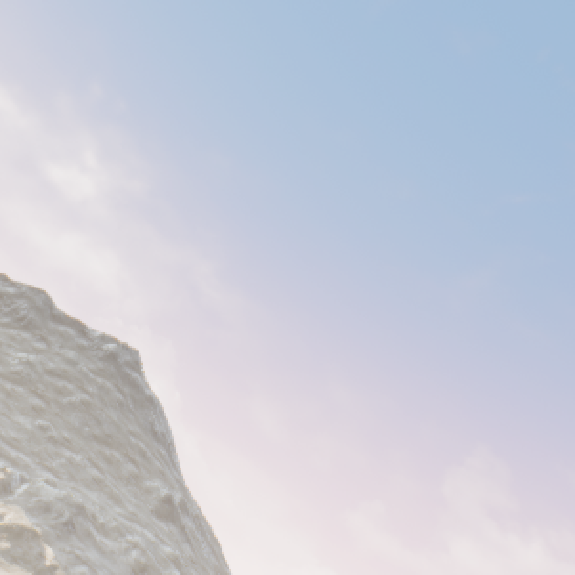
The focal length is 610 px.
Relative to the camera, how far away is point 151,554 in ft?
230

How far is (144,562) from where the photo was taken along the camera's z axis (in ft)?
218

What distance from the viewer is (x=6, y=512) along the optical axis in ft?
175

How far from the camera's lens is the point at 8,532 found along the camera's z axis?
50200mm

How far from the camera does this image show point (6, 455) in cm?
6450

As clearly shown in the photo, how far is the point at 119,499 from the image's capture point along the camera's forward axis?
8065 centimetres

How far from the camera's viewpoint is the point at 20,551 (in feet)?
162
